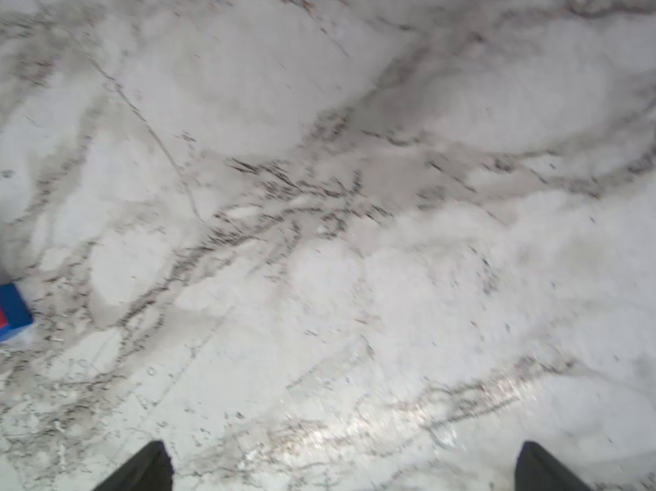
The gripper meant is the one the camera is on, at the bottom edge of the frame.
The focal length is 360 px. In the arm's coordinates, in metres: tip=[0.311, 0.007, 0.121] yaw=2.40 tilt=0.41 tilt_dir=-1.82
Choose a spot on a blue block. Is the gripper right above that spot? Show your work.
Blue block: at (6, 294)
Going straight down, the gripper lands at: (380, 334)
Offset right in the picture ≈ -0.250 m
Offset up in the picture ≈ 0.014 m
Picture right, in the arm's axes = (cos(yaw), sin(yaw)) = (cos(2.40), sin(2.40)) = (-0.737, 0.675)
Picture up, in the arm's axes = (-sin(yaw), cos(yaw)) = (-0.675, -0.737)
Move = offset right × picture right + offset up × picture up = -0.250 × (-0.737, 0.675) + 0.014 × (-0.675, -0.737) = (0.175, -0.179) m
New position = tip + move = (0.311, 0.007) + (0.175, -0.179) = (0.486, -0.172) m
Distance to move = √(0.175² + (-0.179)²) = 0.250 m
Lined up (within 0.02 m)? 0.250 ≥ 0.02, so no
